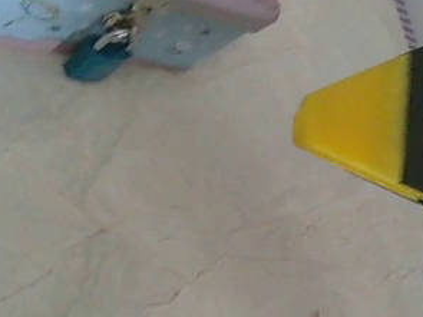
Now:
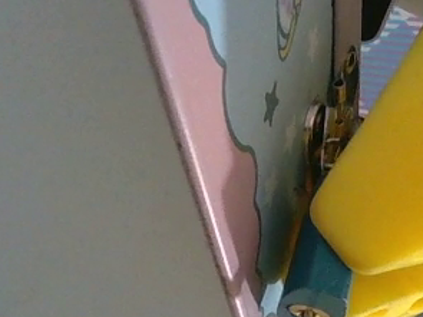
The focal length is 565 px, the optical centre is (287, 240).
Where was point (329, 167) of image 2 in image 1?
moved
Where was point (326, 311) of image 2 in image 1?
moved
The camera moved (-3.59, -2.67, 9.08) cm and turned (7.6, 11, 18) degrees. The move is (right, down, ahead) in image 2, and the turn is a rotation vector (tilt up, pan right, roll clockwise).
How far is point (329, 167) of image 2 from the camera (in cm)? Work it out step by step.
Same point in image 1: it moved, so can't triangulate
Depth by eye ≈ 11.1 cm
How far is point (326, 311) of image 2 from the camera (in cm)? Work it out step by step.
Same point in image 1: it moved, so can't triangulate
Depth by eye ≈ 9.2 cm
